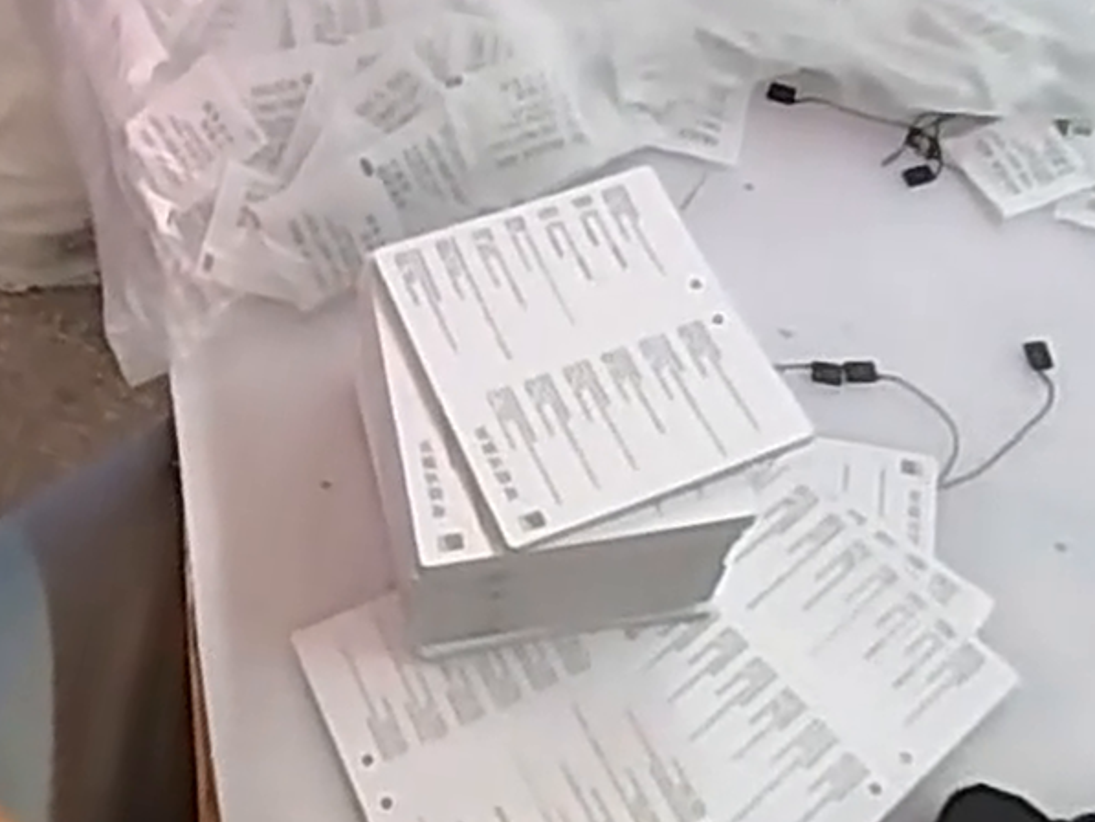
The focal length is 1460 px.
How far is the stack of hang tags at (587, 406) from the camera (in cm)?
43.5
